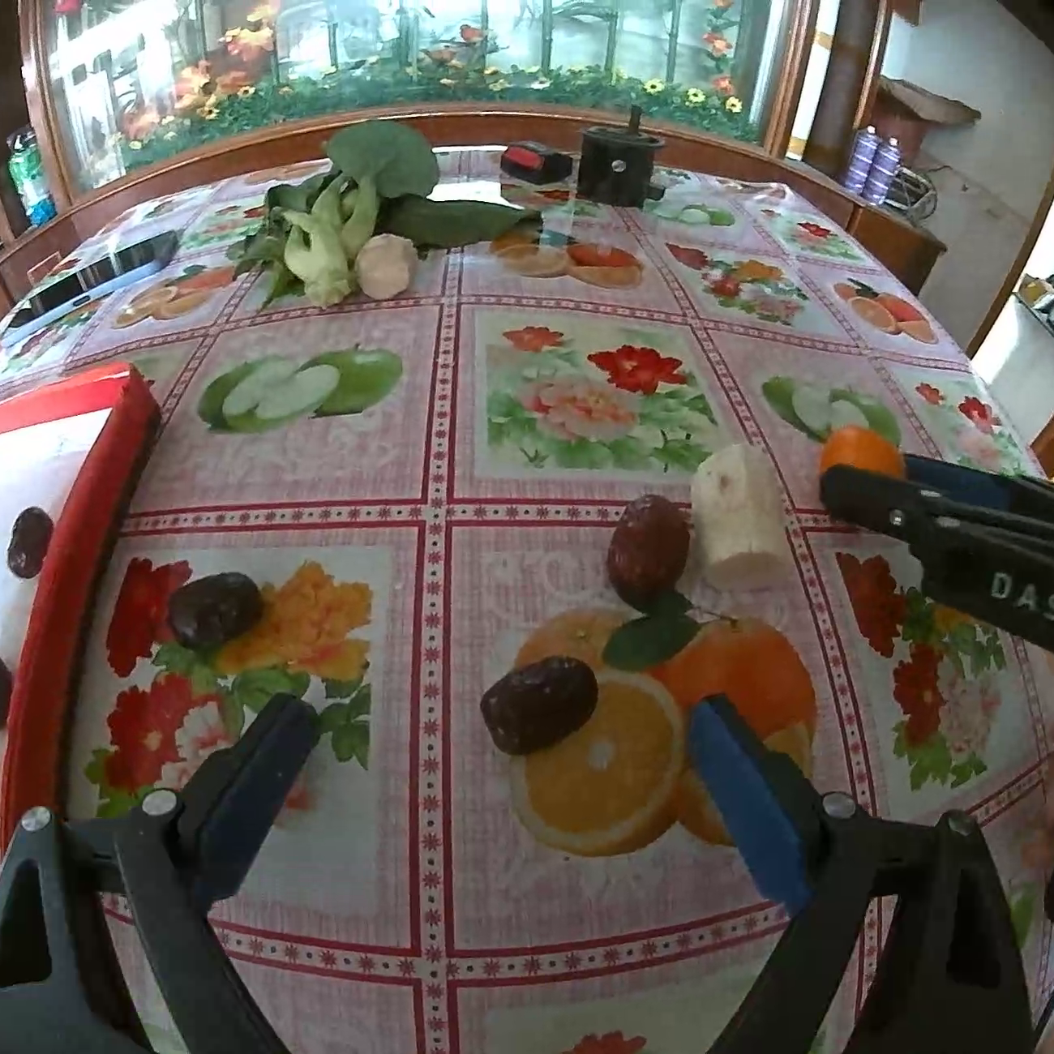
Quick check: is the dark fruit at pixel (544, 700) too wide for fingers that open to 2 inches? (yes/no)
No

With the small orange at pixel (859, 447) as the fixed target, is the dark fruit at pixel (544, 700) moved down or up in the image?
Up

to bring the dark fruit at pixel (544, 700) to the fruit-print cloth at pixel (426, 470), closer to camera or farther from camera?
Farther

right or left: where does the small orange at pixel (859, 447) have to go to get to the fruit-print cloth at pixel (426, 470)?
Left

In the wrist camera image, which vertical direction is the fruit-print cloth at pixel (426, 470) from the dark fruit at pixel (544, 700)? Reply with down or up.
Up

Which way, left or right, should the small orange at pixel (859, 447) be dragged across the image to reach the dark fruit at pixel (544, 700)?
Left

